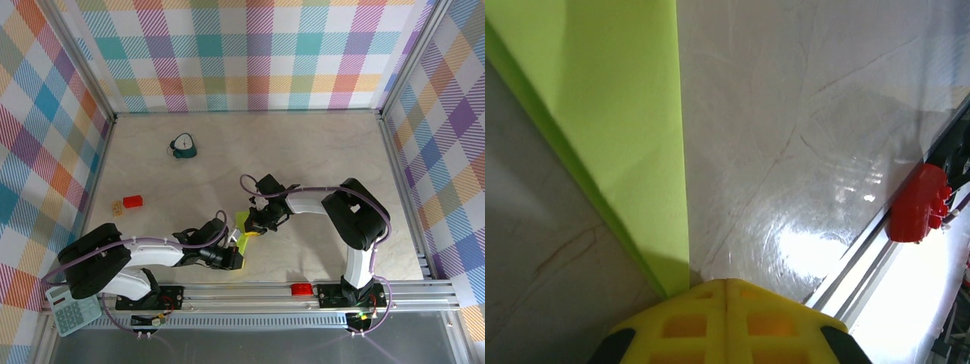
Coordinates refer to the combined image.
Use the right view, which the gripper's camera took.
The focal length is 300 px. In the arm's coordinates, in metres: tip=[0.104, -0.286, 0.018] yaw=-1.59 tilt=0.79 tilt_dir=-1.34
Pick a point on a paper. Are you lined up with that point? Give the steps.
Paper: pixel (614, 114)
Spot straight below the gripper: (716, 290)
Gap right in the image ≈ -0.030 m
Gap up in the image ≈ 0.057 m
Image right, in the arm's axes = (cos(yaw), sin(yaw)) = (cos(-1.59), sin(-1.59)) = (-0.019, -1.000)
Image up, in the arm's axes = (-sin(yaw), cos(yaw)) = (1.000, -0.019)
Move = gap right × image right + gap up × image up = -0.030 × (-0.019, -1.000) + 0.057 × (1.000, -0.019) = (0.058, 0.029) m
Target = tip + move = (0.104, -0.286) + (0.058, 0.029) = (0.162, -0.257) m
Distance to move = √(0.058² + 0.029²) = 0.065 m
Lined up (within 0.02 m)? 0.065 ≥ 0.02, so no
